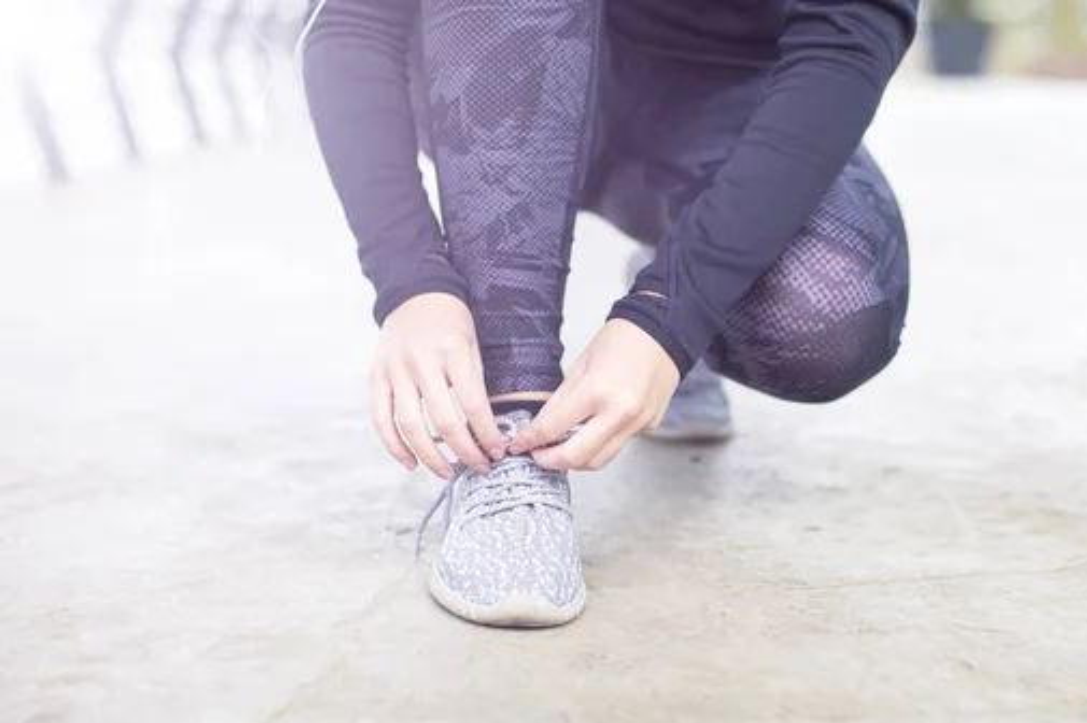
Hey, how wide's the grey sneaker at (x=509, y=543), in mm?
105 millimeters
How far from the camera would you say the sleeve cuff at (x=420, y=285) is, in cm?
135 centimeters
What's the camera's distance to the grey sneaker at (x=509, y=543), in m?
1.35 meters
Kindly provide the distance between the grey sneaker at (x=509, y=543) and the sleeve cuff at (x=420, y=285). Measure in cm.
18 centimeters
